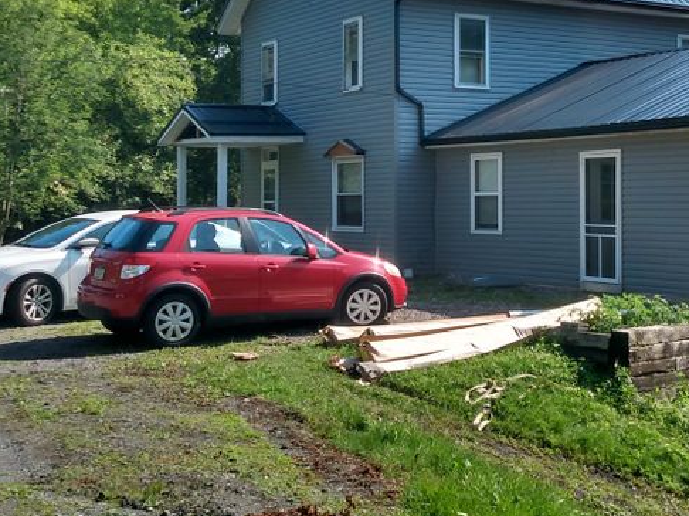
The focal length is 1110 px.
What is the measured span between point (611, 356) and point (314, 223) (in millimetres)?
14558

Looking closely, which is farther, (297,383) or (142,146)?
(142,146)

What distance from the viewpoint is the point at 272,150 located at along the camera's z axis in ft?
89.3

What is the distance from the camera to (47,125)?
906 inches

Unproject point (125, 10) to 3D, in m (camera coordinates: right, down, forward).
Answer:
(-6.46, -7.34, 33.15)

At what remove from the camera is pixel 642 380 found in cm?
1098

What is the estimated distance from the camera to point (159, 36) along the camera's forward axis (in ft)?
115

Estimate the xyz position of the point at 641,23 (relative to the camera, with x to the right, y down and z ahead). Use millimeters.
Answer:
(6728, -5310, 24372)

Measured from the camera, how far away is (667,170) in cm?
1664

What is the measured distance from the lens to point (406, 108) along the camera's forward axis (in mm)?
22015

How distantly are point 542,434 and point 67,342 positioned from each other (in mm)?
6485

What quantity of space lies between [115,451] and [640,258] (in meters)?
11.1

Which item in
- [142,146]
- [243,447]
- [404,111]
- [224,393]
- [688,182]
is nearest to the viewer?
[243,447]

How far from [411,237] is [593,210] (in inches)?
194

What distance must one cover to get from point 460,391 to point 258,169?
18238 millimetres

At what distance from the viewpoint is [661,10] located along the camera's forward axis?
24.2 meters

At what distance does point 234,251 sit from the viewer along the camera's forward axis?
13311 mm

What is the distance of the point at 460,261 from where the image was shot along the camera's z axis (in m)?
21.4

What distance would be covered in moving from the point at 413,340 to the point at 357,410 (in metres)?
2.45

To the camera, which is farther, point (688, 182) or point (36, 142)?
point (36, 142)

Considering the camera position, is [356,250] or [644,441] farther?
[356,250]

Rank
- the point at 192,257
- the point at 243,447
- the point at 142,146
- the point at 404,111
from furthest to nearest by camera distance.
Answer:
the point at 142,146, the point at 404,111, the point at 192,257, the point at 243,447

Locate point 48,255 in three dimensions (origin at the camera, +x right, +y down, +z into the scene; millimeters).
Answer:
(-3953, -53, 15485)
